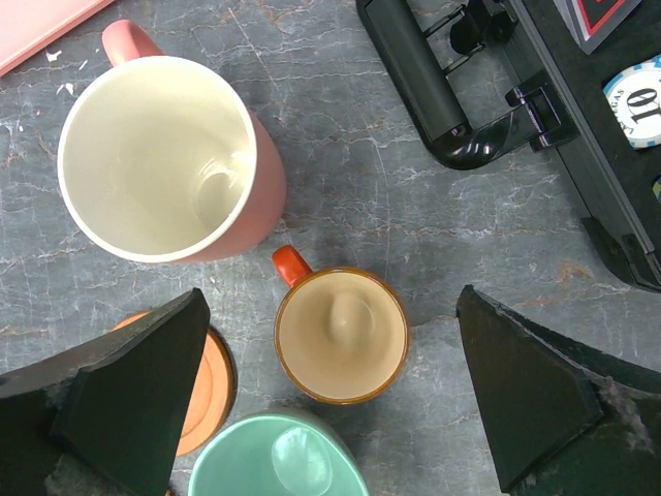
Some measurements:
Q1. Sweeping the pink cup at x=172, y=183 away from the teal cup at x=276, y=455 means moving it which way in the image, left or right?
A1. Left

Q2. If something is placed just right of the teal cup at x=276, y=455 in the picture, is it on the side of the teal cup at x=276, y=455 that faces the pink cup at x=172, y=183?
A2. No

Q3. Viewing this photo on a small screen that starts at the top and scrolls down, which of the teal cup at x=276, y=455 or the pink cup at x=172, y=183 comes into view first?
A3. The pink cup

Q4. Viewing this photo on a small screen that starts at the top and scrolls down, which of the pink cup at x=172, y=183 or the brown cup at x=340, y=320 comes into view first?
A4. The pink cup

